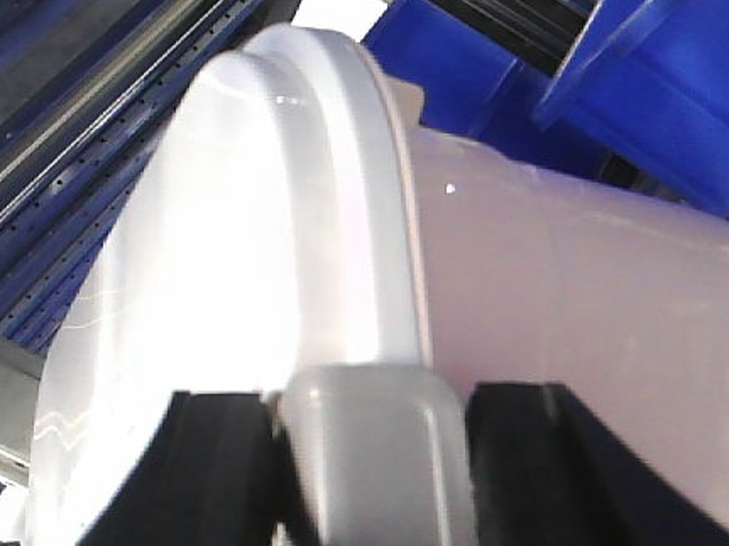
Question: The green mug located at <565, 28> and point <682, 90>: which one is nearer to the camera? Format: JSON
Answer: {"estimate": null}

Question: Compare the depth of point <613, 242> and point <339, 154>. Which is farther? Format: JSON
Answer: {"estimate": "point <613, 242>"}

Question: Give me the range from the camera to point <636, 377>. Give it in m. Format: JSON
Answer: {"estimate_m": 0.155}

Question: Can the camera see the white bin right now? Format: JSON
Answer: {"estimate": true}

